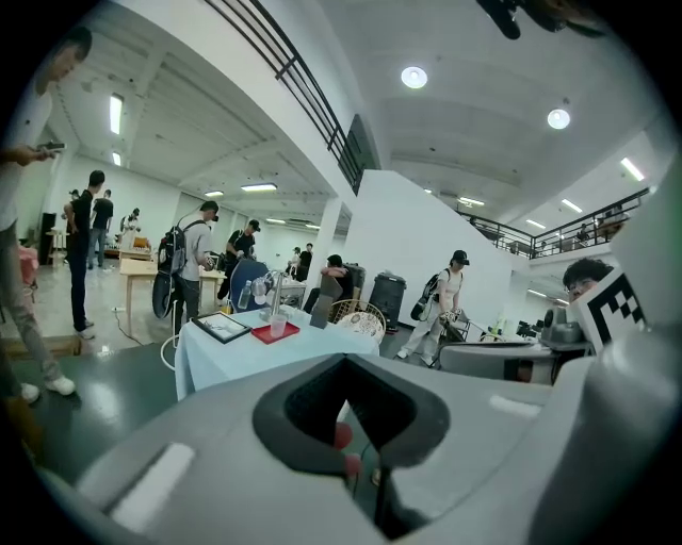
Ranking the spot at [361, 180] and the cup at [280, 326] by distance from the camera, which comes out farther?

The spot at [361, 180]

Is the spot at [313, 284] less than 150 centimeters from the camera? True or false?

False

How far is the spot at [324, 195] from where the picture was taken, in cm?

360.0 centimeters

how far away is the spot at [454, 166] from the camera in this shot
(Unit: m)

4.269 meters

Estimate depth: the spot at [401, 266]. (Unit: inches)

132.6 inches

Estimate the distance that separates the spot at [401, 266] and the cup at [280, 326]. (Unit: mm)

3185 millimeters

